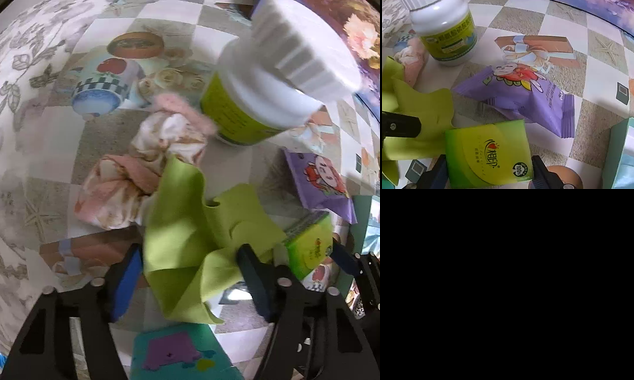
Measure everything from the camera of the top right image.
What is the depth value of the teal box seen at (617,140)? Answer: 9.5 centimeters
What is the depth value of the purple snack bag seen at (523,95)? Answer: 10.2 centimeters
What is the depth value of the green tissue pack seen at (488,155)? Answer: 10.6 centimeters
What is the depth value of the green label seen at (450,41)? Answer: 12.6 centimeters
